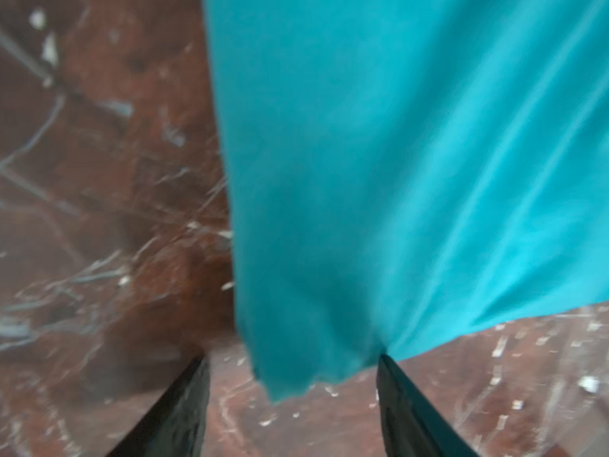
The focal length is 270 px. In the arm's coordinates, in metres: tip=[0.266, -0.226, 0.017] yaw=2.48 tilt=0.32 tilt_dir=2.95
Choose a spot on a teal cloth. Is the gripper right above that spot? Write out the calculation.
Teal cloth: pixel (514, 150)
Going straight down, the gripper lands at: (282, 353)
Gap right in the picture ~ 0.077 m
Gap up in the picture ~ 0.070 m
Picture right, in the arm's axes = (cos(yaw), sin(yaw)) = (cos(2.48), sin(2.48)) = (-0.789, 0.614)
Picture up, in the arm's axes = (-sin(yaw), cos(yaw)) = (-0.614, -0.789)
Move = gap right * picture right + gap up * picture up = 0.077 * (-0.789, 0.614) + 0.070 * (-0.614, -0.789) = (-0.104, -0.008) m
Goal = tip + move = (0.266, -0.226) + (-0.104, -0.008) = (0.162, -0.234) m
Length of the move = sqrt((-0.104)**2 + (-0.008)**2) = 0.104 m
Lined up (within 0.02 m)? 0.104 >= 0.02, so no
